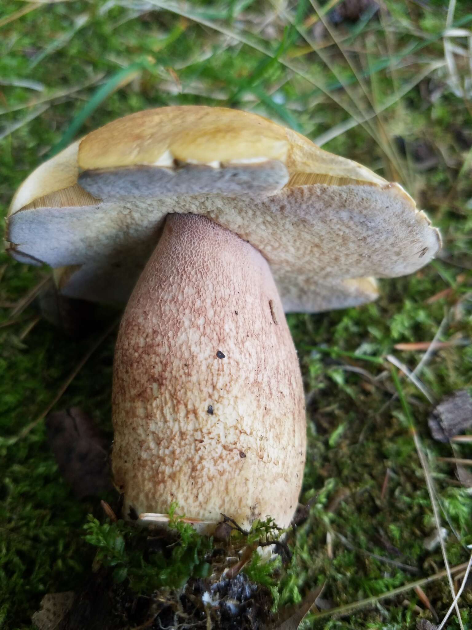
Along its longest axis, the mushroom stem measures 7.6 cm.
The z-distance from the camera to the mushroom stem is 14.2 cm.
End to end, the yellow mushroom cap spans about 9.9 cm.
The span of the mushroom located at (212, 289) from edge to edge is 10.2 cm.
